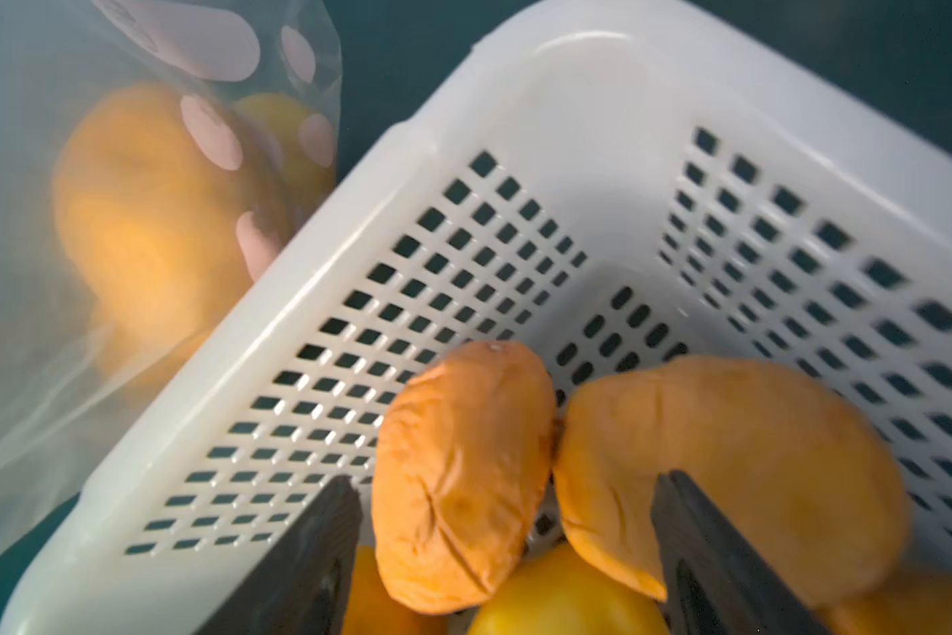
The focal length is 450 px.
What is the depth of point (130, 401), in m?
0.142
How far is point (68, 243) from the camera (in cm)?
13.3
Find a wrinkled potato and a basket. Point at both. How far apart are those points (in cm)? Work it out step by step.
Wrinkled potato: at (459, 478), depth ≈ 12.4 cm
Basket: at (584, 72), depth ≈ 11.5 cm
Gap across the image ≈ 10.6 cm
Depth gap = 12.4 - 11.5 = 0.9 cm
Straight-line distance = √(gap across the image² + depth gap²) = √(10.6² + 0.9²) = 10.6 cm
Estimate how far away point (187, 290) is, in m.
0.143
